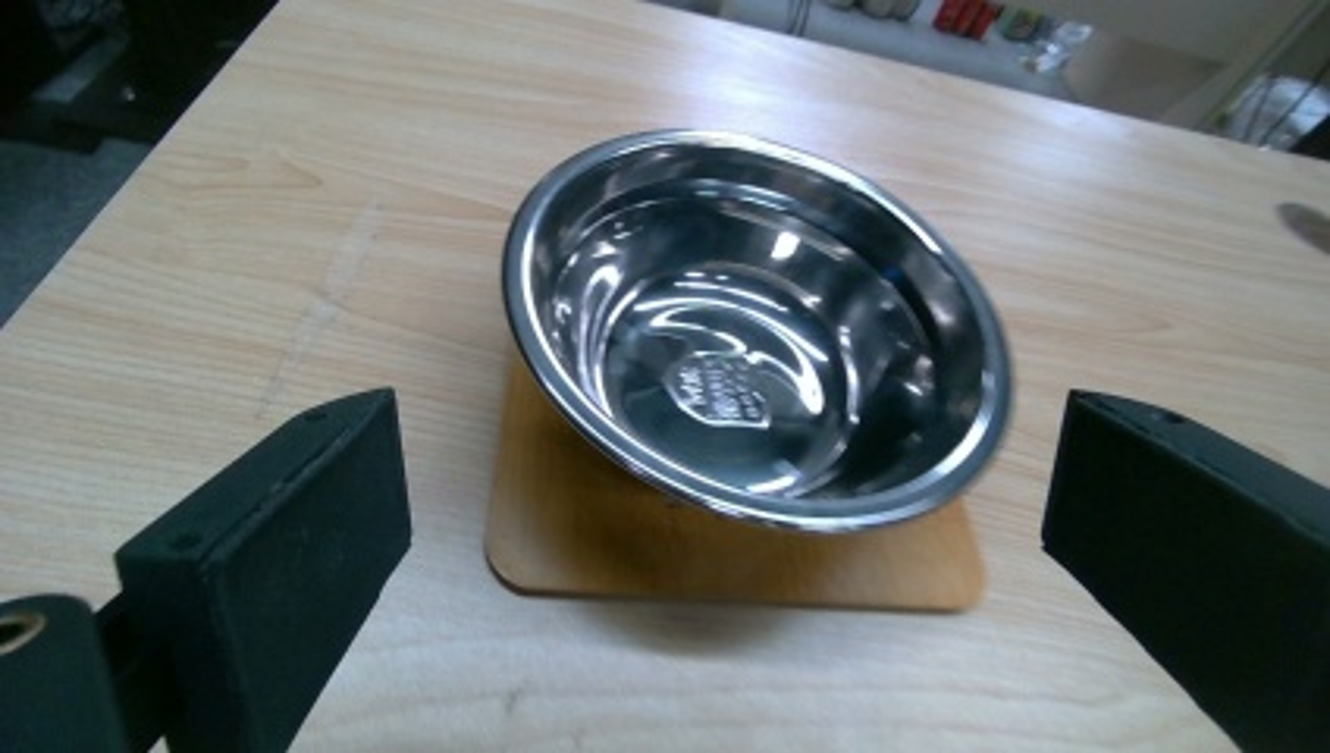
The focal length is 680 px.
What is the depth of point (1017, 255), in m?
0.30
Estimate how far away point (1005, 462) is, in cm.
22.9
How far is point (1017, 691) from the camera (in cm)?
18.2
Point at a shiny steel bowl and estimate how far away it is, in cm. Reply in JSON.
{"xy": [754, 321], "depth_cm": 23.0}
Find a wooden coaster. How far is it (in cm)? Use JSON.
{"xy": [588, 538], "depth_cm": 17.9}
